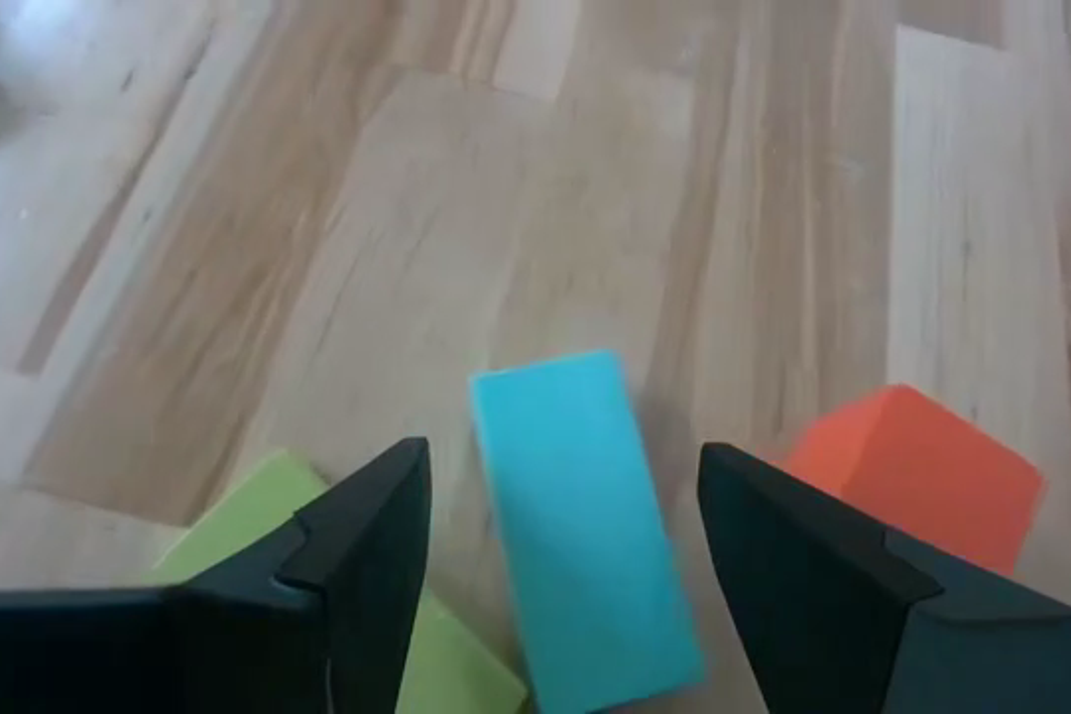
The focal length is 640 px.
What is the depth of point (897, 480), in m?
0.105
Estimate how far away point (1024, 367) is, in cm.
15.0
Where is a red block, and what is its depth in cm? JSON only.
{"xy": [903, 459], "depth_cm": 10.7}
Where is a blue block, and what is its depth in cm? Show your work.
Pixel: (594, 578)
Edge pixels: (504, 550), (660, 511)
Apparent size = √((660 - 504)² + (550 - 511)²) = 161 px
Actual size ≈ 2.9 cm
Depth = focal length × actual size / apparent size = 640 × 2.9 / 161 = 11.5 cm
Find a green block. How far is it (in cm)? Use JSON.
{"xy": [457, 681], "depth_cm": 10.8}
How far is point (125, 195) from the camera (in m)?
0.145
